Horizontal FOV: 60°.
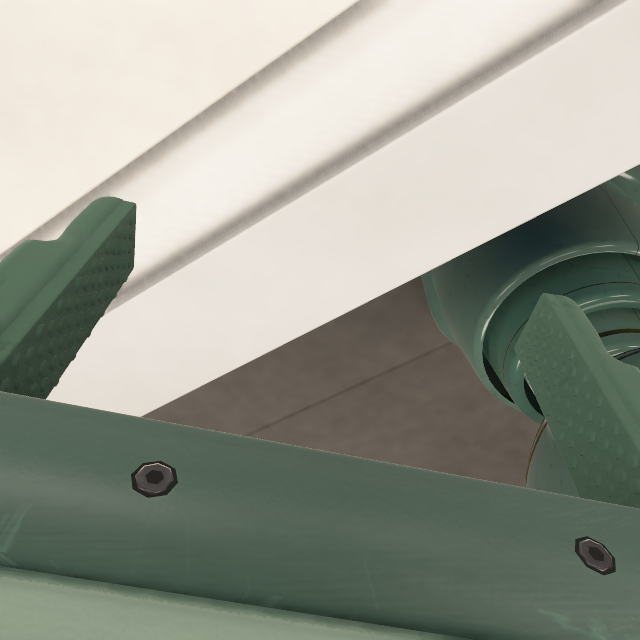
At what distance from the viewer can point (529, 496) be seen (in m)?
0.068

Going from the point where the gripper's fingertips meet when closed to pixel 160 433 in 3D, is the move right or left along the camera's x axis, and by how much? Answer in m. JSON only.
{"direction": "left", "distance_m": 0.024}

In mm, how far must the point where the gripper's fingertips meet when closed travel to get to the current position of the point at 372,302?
1250

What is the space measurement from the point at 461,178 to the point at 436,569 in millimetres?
270

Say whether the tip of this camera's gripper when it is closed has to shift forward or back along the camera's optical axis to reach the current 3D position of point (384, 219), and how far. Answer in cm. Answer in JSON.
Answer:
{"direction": "forward", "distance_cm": 16.1}

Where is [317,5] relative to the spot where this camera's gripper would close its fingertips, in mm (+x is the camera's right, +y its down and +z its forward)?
(-6, -139, 110)

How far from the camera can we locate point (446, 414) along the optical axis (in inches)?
62.78

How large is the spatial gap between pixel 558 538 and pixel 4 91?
0.330 meters

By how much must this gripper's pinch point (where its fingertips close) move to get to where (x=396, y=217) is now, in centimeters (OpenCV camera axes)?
(3.8, -4.7, 16.0)

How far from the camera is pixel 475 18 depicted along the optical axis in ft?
0.899

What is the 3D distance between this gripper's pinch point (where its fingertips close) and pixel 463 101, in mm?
173

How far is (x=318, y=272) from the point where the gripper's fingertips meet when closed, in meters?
0.182

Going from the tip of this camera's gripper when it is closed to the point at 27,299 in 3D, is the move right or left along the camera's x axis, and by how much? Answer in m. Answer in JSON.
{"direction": "left", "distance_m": 0.057}

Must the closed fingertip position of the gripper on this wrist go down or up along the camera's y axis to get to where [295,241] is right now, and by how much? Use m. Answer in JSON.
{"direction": "up", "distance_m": 0.035}

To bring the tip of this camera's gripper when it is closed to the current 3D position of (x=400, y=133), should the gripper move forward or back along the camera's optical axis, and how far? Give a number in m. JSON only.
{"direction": "forward", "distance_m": 0.139}

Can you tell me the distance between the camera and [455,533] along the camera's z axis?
0.061 metres

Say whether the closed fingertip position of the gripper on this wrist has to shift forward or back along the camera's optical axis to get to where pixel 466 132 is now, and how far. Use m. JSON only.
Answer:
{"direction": "forward", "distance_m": 0.133}

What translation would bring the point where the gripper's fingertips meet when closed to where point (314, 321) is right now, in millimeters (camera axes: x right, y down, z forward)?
(-9, 12, 200)

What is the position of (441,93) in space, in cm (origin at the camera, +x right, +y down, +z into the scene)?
(6.5, -12.1, 29.4)

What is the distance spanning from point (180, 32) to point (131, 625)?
285mm
